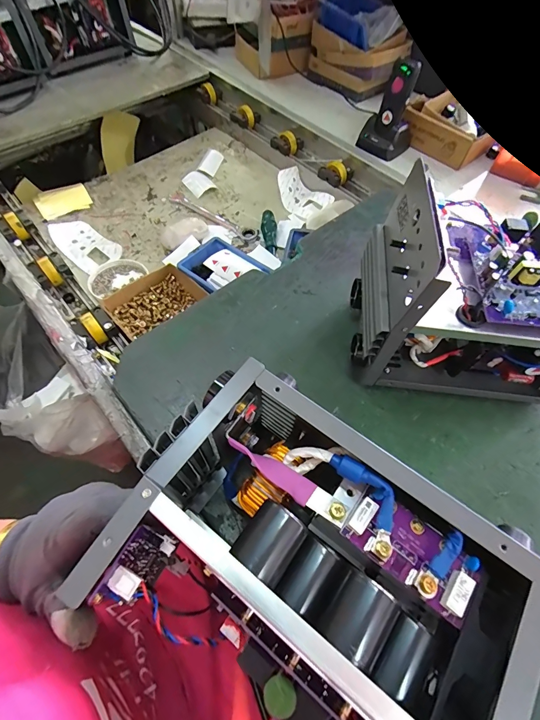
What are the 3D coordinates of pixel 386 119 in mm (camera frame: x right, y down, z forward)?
(220, -454, 650)

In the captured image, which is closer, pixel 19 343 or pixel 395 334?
pixel 395 334

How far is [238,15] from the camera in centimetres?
69.3

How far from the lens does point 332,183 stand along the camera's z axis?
0.694m

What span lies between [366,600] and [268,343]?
11.97 inches

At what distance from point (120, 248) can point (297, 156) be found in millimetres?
439

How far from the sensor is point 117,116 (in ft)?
2.915

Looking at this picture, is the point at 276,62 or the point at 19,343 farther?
the point at 276,62

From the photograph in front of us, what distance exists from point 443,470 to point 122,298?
50.6 centimetres

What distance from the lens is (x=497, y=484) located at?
14.34 inches

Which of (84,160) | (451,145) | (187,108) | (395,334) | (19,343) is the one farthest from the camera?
(187,108)

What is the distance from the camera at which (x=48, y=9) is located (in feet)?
2.499

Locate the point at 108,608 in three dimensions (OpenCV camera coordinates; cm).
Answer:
(-15.9, 24.5, 33.9)

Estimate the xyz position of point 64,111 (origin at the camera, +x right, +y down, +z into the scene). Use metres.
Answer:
(-0.439, -0.532, 0.735)

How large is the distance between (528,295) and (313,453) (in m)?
0.243

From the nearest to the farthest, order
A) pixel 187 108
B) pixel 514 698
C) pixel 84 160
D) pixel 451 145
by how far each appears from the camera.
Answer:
pixel 514 698 → pixel 451 145 → pixel 84 160 → pixel 187 108

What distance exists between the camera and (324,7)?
751 millimetres

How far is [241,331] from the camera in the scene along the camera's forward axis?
0.455 m

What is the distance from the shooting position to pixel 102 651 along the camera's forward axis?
25.6 centimetres

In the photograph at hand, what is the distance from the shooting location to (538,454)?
0.382 metres

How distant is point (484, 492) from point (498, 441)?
6.3 cm

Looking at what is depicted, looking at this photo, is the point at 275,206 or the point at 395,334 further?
the point at 275,206

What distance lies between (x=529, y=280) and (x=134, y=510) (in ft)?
1.198
